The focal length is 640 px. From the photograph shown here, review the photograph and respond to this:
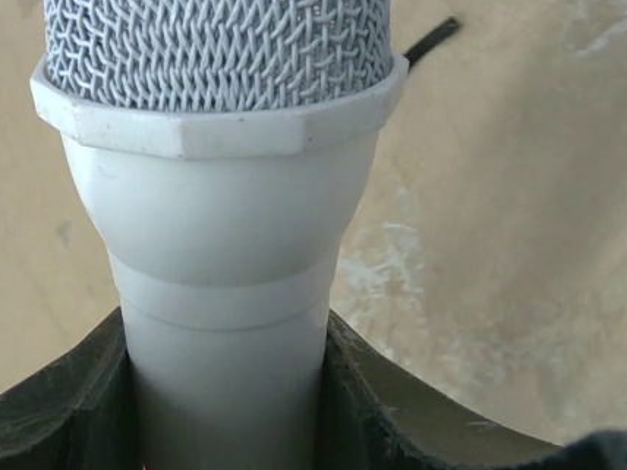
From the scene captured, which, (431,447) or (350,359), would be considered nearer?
(431,447)

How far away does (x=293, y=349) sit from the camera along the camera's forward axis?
4.01 inches

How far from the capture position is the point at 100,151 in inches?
3.08

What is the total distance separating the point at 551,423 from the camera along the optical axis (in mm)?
202

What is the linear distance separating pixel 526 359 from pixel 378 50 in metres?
0.149

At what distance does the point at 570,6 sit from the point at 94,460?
180mm

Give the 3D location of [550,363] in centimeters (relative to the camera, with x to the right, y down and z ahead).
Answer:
(7.0, 3.9, 20.1)

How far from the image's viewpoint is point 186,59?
0.074 meters

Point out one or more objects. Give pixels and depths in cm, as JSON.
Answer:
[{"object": "white microphone", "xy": [217, 186], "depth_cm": 7.8}]

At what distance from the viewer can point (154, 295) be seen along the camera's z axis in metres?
0.092

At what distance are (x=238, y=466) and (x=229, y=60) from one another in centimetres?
7.0

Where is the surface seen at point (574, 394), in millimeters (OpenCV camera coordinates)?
(76, 47, 197)

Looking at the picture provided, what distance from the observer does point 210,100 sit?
0.074 meters

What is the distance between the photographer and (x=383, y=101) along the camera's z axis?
0.083 meters

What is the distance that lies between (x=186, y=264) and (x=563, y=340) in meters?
0.148

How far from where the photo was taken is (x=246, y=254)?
3.36 inches

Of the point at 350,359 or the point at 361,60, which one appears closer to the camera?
the point at 361,60

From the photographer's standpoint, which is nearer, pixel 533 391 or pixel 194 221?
pixel 194 221
